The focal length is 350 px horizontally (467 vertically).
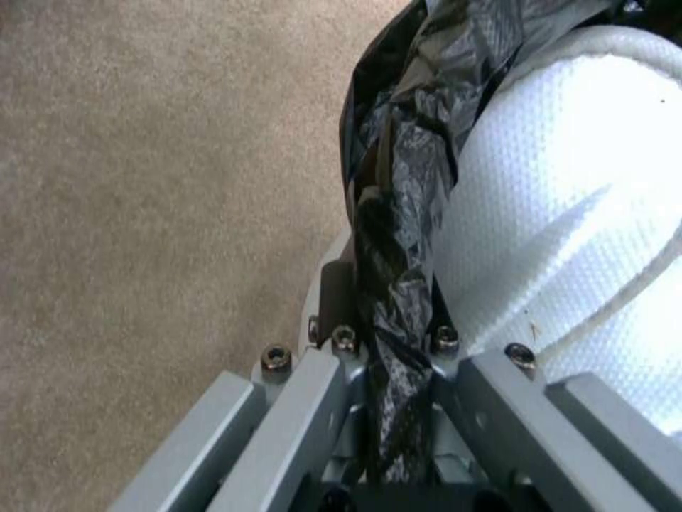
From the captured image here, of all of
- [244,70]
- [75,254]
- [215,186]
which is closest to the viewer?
[75,254]

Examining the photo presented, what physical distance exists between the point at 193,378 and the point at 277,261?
11.3 cm

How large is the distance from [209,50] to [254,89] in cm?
5.5

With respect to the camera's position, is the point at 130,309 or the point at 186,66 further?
the point at 186,66

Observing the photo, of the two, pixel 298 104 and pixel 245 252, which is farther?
pixel 298 104

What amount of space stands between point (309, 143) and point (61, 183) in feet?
0.774

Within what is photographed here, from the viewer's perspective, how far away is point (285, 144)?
39.0 cm

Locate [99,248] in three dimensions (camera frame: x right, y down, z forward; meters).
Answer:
(-0.203, -0.004, 0.291)

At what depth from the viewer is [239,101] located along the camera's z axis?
37.9 centimetres

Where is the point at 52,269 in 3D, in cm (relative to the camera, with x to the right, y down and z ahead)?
(-22.9, 0.9, 27.4)

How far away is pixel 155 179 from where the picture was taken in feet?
1.061

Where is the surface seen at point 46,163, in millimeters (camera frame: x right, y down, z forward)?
(-248, -57, 290)

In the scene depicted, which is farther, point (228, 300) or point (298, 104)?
point (298, 104)

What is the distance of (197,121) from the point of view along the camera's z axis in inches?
13.91

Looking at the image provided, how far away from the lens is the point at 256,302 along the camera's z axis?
33.6cm

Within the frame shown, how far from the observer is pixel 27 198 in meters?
0.279

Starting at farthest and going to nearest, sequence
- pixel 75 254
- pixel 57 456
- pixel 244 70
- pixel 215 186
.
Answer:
pixel 244 70 > pixel 215 186 > pixel 75 254 > pixel 57 456

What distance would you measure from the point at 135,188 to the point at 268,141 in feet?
0.449

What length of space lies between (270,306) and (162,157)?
149 mm

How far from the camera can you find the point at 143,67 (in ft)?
1.125

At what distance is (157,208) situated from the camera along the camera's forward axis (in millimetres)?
318

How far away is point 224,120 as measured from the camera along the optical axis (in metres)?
0.366

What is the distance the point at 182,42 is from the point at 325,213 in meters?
0.204
